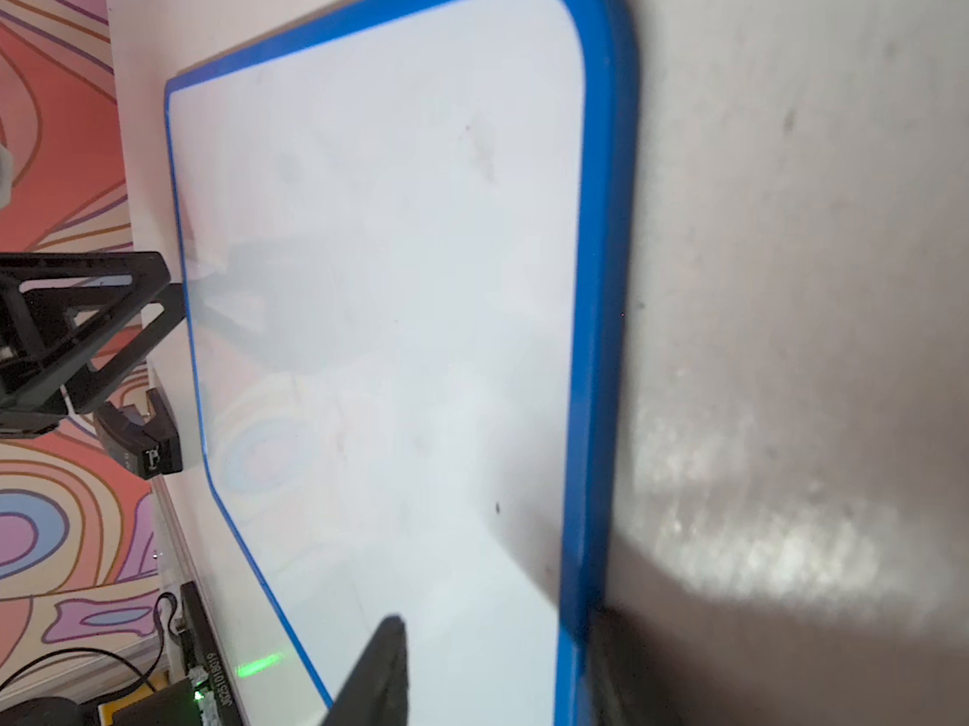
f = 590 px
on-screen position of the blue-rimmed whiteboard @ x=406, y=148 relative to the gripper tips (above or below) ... above
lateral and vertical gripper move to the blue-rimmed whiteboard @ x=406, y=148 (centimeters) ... left by 2.1, up by 6.3
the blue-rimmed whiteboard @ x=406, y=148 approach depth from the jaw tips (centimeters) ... 5.8
